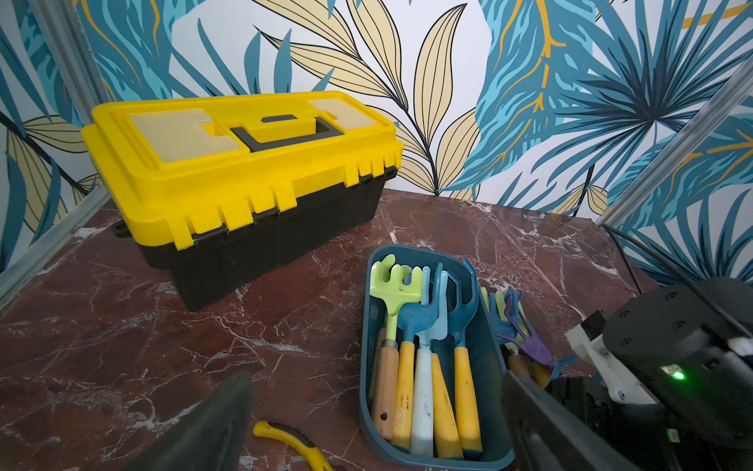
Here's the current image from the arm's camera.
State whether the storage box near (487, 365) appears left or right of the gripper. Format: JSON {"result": "right"}
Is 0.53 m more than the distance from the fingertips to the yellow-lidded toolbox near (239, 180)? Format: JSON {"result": true}
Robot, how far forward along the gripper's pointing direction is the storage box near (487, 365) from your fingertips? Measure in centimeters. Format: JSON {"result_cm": 15}
